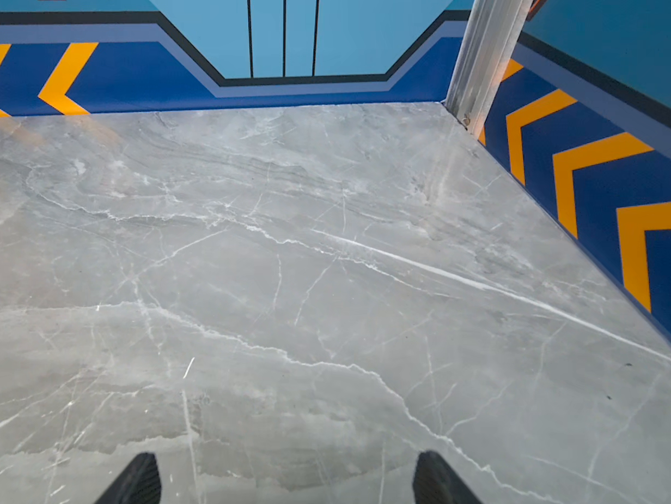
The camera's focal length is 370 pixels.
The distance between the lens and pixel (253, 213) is 28.0 centimetres.
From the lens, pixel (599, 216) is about 35.8 centimetres away.
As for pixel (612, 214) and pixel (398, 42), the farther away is pixel (398, 42).
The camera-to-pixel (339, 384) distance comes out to 19.5 centimetres.
